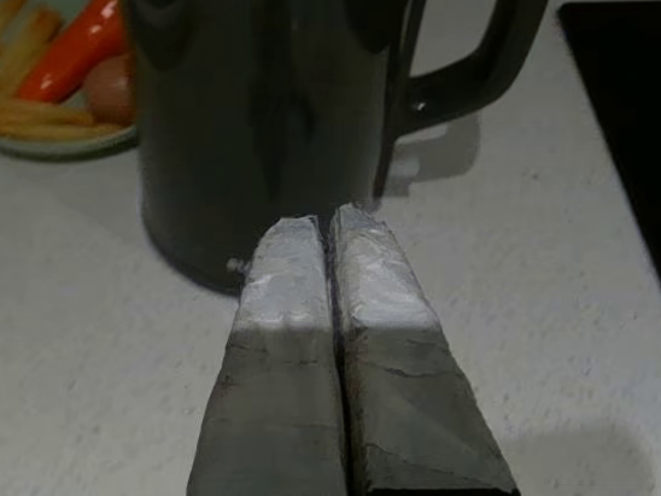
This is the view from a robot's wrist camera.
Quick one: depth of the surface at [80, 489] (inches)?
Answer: I'd estimate 15.5 in.
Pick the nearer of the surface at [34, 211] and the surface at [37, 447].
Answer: The surface at [37, 447] is closest.
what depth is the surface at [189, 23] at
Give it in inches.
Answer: Depth: 11.2 in.
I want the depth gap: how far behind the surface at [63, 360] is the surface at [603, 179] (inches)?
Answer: by 4.4 in
